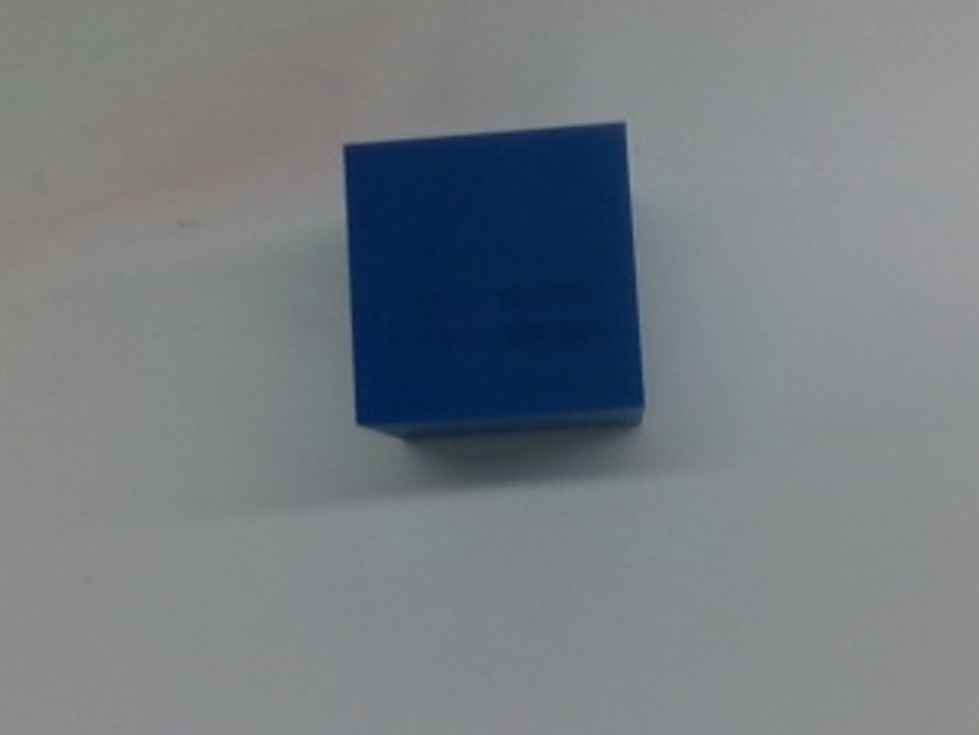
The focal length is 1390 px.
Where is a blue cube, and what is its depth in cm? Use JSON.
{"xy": [489, 214], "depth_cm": 24.0}
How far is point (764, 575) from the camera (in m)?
0.282
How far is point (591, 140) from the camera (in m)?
0.238
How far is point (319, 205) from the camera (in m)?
0.300
